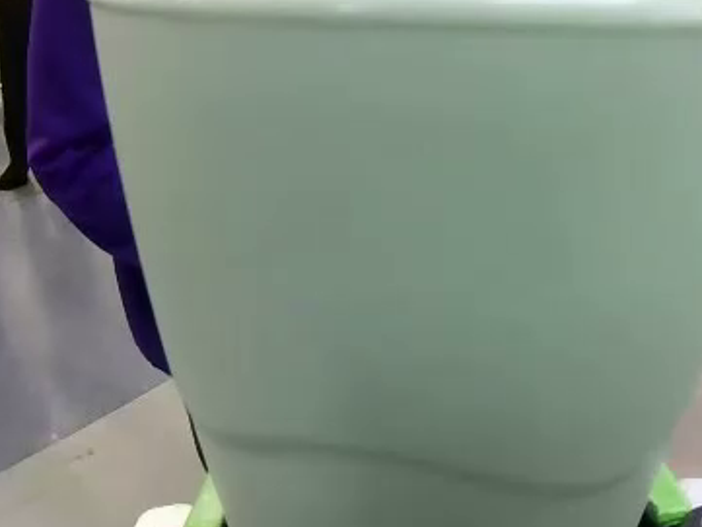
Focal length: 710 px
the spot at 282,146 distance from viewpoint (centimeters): 6
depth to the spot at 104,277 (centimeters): 238
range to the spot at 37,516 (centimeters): 147
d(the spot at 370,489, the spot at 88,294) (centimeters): 238
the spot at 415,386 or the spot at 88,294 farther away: spot at 88,294
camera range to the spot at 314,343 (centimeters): 7
